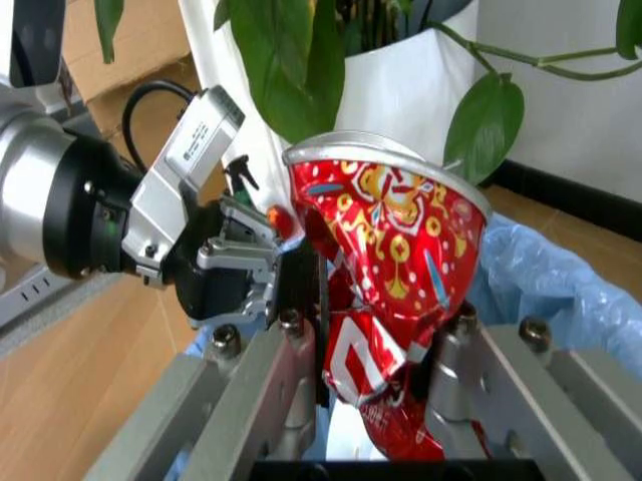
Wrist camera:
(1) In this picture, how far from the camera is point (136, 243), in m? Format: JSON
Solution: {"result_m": 0.20}
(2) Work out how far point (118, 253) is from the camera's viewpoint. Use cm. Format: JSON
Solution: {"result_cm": 21}
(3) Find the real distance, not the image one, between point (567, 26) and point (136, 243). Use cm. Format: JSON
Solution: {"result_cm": 85}
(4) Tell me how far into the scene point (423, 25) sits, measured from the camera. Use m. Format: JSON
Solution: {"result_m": 0.44}
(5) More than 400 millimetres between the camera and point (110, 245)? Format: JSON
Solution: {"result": false}
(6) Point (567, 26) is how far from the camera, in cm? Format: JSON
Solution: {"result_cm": 66}
